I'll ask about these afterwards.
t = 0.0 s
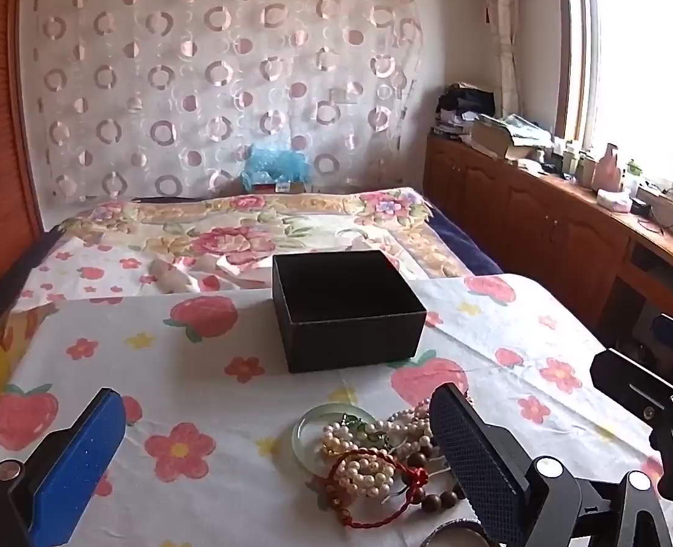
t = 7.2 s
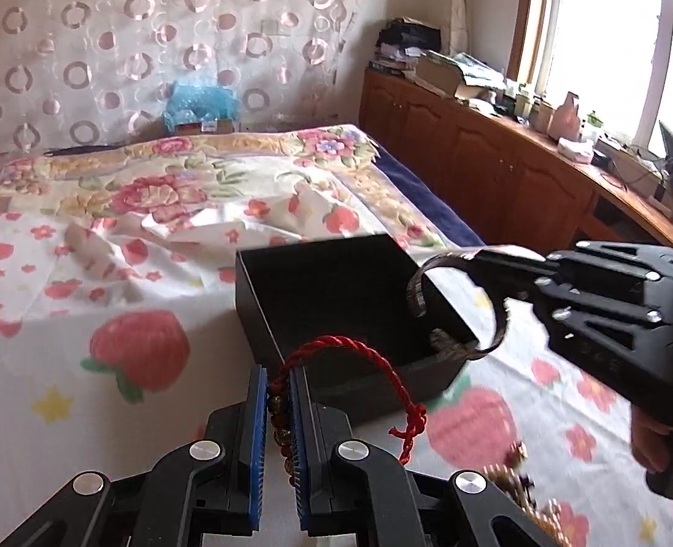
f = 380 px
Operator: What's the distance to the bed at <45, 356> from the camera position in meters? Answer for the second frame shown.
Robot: That's 0.21 m.
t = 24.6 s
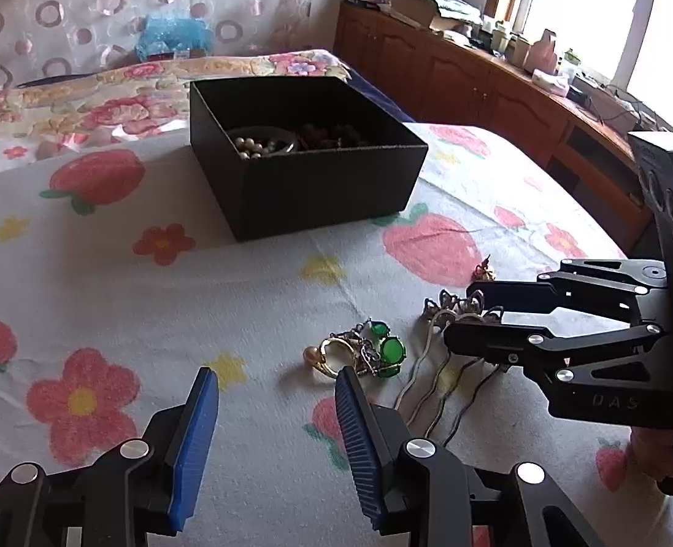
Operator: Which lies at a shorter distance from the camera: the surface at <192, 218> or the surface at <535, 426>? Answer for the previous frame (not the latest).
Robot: The surface at <535, 426>.
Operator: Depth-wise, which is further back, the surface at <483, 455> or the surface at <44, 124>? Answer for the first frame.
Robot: The surface at <44, 124>, I'd say.
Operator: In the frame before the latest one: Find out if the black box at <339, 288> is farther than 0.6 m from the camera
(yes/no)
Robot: No
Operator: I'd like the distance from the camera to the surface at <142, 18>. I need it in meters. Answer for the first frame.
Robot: Its depth is about 1.48 m.
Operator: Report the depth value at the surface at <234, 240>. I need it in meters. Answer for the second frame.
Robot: I'd estimate 0.74 m.
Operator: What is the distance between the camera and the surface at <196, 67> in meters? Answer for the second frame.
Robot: Somewhere near 1.64 m.
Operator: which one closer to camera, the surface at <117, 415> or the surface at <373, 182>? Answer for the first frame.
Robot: I'd say the surface at <117, 415>.
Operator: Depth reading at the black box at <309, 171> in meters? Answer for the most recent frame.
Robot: Close to 0.20 m.
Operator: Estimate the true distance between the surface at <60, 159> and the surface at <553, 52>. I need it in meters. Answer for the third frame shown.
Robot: The distance is about 1.74 m.
